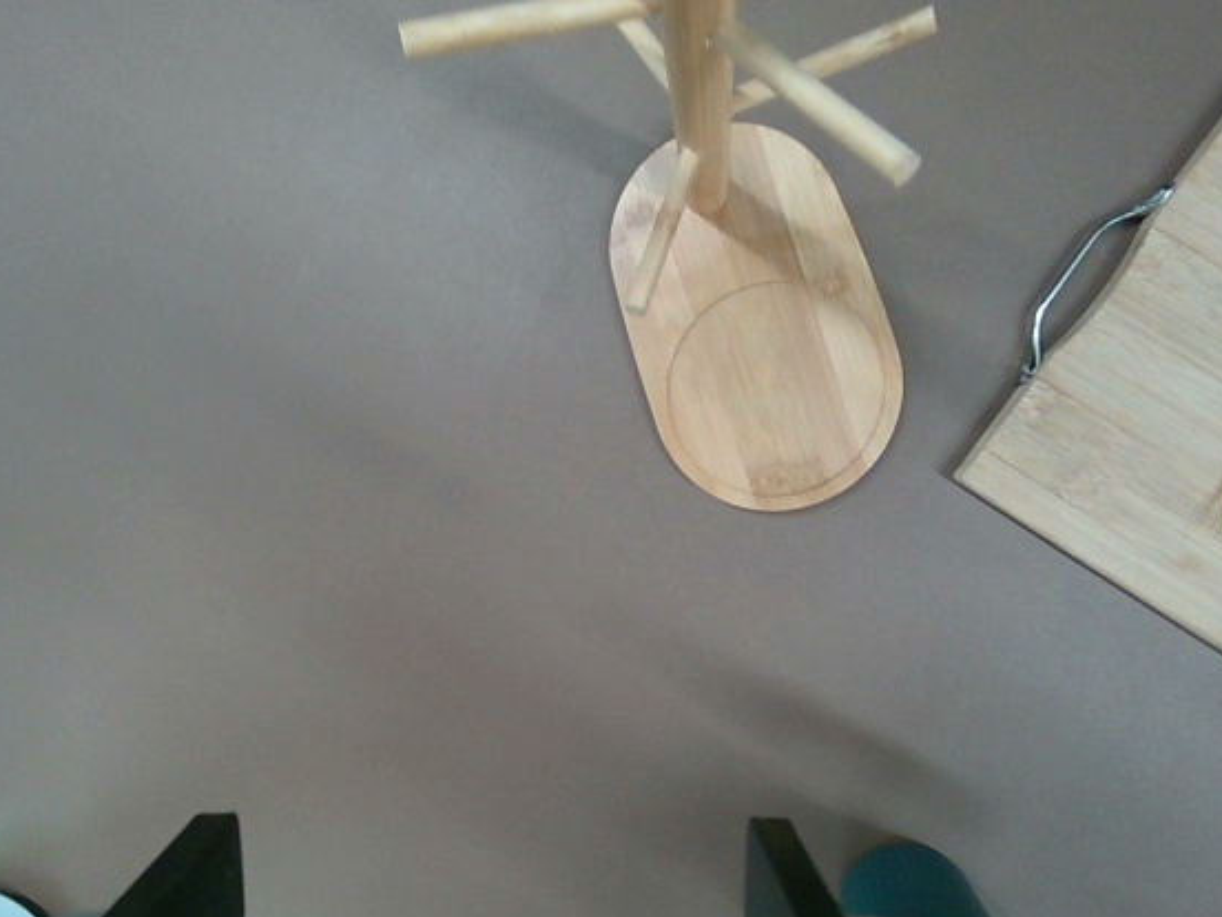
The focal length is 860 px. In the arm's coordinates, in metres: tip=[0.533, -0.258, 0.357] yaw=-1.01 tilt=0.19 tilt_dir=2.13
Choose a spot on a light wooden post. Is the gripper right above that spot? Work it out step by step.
Light wooden post: at (700, 71)
Going straight down, the gripper lands at: (643, 590)
Error right in the image ≈ 0.039 m
Error up in the image ≈ 0.208 m
Image right, in the arm's axes = (cos(yaw), sin(yaw)) = (cos(-1.01), sin(-1.01)) = (0.532, -0.847)
Image up, in the arm's axes = (-sin(yaw), cos(yaw)) = (0.847, 0.532)
Move = error right * image right + error up * image up = 0.039 * (0.532, -0.847) + 0.208 * (0.847, 0.532) = (0.197, 0.078) m
Goal = tip + move = (0.533, -0.258) + (0.197, 0.078) = (0.730, -0.180) m
Distance to move = sqrt(0.197^2 + 0.078^2) = 0.212 m
Lined up (within 0.02 m)? 0.212 >= 0.02, so no
